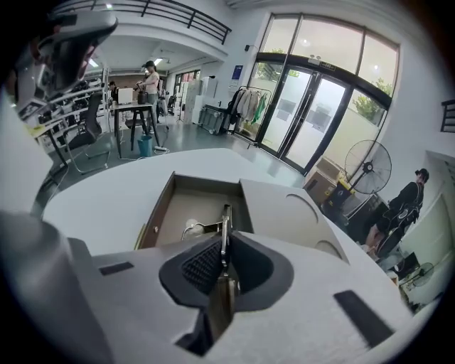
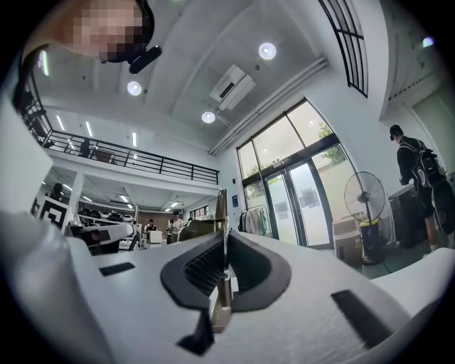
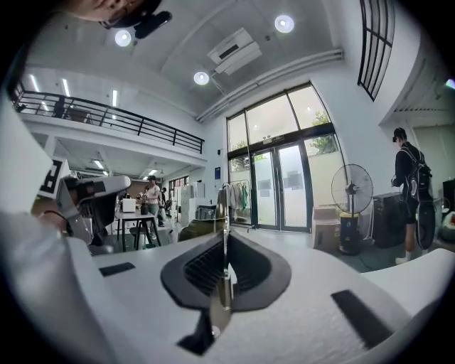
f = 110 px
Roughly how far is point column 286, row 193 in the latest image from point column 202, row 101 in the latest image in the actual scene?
5.50 m
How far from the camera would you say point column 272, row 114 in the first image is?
2.48 m
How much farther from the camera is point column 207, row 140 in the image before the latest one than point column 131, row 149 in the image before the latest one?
2.66 m
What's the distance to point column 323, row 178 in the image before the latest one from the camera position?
2.17 m
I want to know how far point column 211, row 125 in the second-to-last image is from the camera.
5.25 m
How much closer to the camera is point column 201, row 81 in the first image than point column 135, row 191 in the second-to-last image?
0.83 m
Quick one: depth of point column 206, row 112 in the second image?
3.72 m
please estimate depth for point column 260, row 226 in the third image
3.01 m
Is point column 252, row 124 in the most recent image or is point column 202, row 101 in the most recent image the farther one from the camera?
point column 202, row 101 in the most recent image
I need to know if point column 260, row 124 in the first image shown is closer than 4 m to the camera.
yes
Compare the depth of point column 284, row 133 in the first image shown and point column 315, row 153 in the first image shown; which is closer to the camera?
point column 315, row 153 in the first image shown
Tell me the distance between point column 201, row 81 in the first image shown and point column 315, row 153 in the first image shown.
4.16 m
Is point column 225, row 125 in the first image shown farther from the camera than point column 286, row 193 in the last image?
yes
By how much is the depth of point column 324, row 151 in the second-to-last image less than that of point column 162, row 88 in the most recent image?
1.04 m
